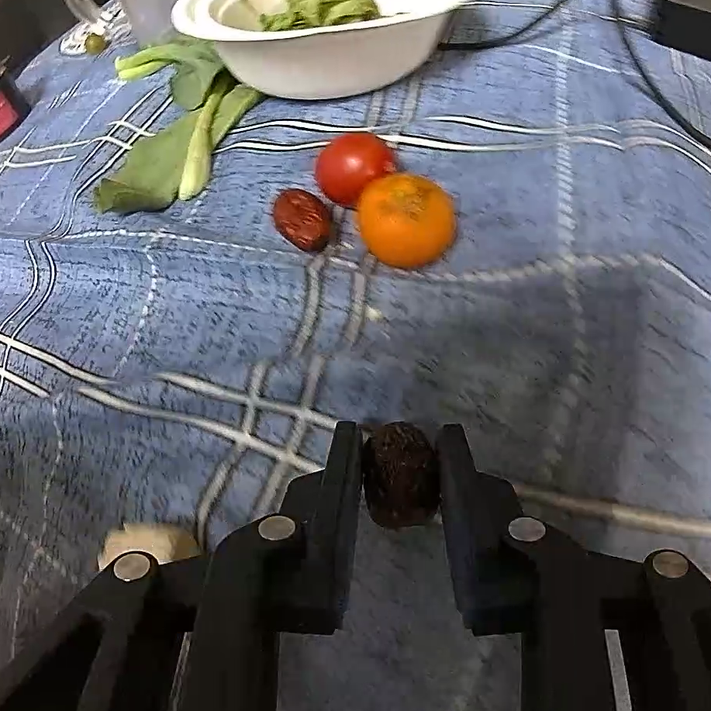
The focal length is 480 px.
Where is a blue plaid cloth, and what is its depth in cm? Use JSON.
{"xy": [594, 336], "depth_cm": 12.6}
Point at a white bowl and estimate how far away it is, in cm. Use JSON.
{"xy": [322, 65], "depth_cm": 18.5}
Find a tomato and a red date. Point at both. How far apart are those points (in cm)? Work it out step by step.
Tomato: at (351, 167), depth ~ 16.3 cm
Red date: at (302, 220), depth ~ 16.5 cm
Difference in the image plane ~ 2.5 cm
Depth difference = 16.5 - 16.3 = 0.2 cm
Straight-line distance = sqrt(difference in the image plane**2 + depth difference**2) = sqrt(2.5**2 + 0.2**2) = 2.5 cm
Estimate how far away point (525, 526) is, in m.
0.08
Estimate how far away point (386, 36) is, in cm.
17.3
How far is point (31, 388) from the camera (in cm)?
15.6
